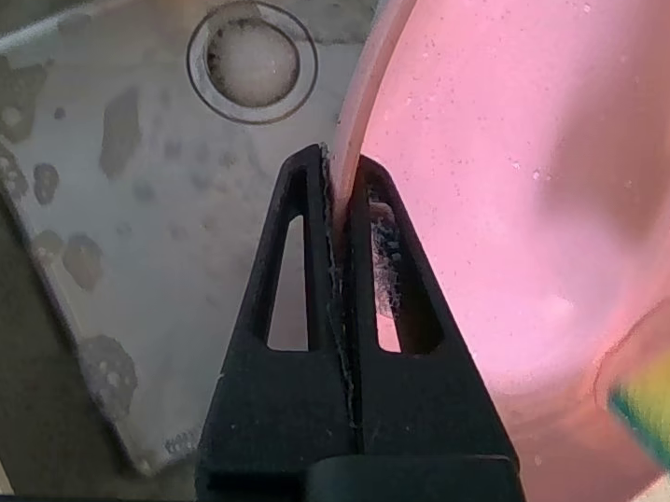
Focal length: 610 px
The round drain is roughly 115 millimetres across.
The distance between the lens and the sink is 515 millimetres.
